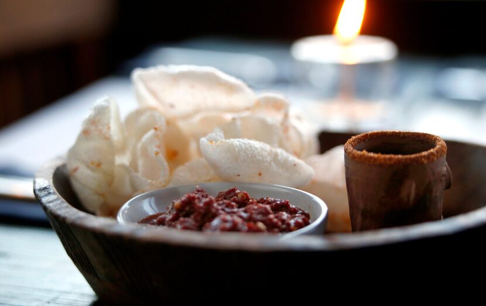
Can you estimate how wide the mezcal cup actually is?
A) 6 centimetres B) 9 centimetres C) 3 centimetres D) 4 centimetres
D
What's the 3D distance the red salsa near [230, 213] to the cup rim near [396, 157]?
A) 7 centimetres B) 4 centimetres
A
Tell me the actual length of the red salsa near [230, 213].
A) 7 centimetres B) 3 centimetres
A
What's the overall length of the puffed shrimp chip near [190, 90]?
A) 6 centimetres B) 10 centimetres
A
The chunky salsa in bowl near [229, 208] — how long is it?
A) 9 centimetres B) 19 centimetres C) 80 centimetres D) 39 centimetres
A
